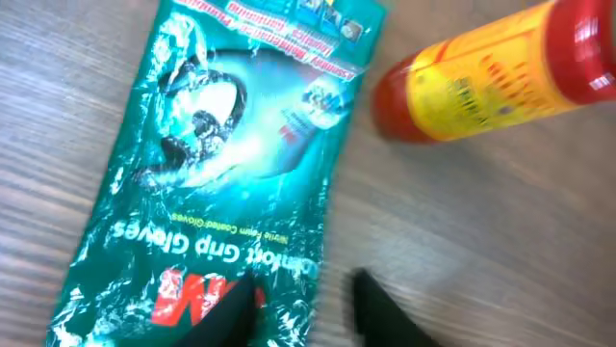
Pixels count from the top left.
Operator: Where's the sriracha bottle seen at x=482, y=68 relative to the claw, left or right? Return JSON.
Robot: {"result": "right"}
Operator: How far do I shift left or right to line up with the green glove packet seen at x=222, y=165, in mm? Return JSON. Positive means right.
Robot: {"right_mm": -49}
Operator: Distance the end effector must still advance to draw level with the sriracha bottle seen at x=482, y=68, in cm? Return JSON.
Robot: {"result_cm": 8}
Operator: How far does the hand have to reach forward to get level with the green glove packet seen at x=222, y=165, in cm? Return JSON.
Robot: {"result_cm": 9}
